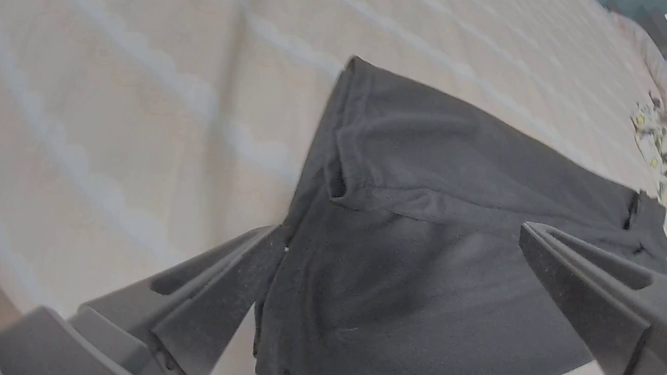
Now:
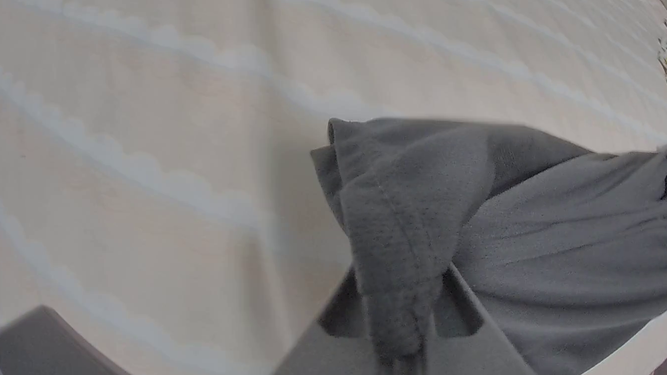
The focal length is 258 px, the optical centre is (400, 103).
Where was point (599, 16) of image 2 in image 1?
[572, 63]
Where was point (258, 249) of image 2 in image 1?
[192, 117]
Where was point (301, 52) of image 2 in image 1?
[282, 5]
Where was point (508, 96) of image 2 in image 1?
[446, 87]
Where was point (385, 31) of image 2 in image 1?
[352, 10]
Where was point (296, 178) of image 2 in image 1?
[243, 80]
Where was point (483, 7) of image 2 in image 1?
[448, 19]
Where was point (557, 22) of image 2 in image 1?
[522, 52]
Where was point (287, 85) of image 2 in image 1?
[263, 21]
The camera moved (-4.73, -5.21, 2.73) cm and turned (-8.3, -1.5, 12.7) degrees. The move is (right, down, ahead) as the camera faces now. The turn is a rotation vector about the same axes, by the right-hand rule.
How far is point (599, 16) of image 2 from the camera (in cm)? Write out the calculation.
In image 1: (572, 63)
Lens distortion: too large to triangulate
Depth by eye: about 36.9 cm
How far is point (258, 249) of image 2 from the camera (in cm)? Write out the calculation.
In image 1: (192, 117)
Lens distortion: too large to triangulate
Depth by eye: about 10.1 cm
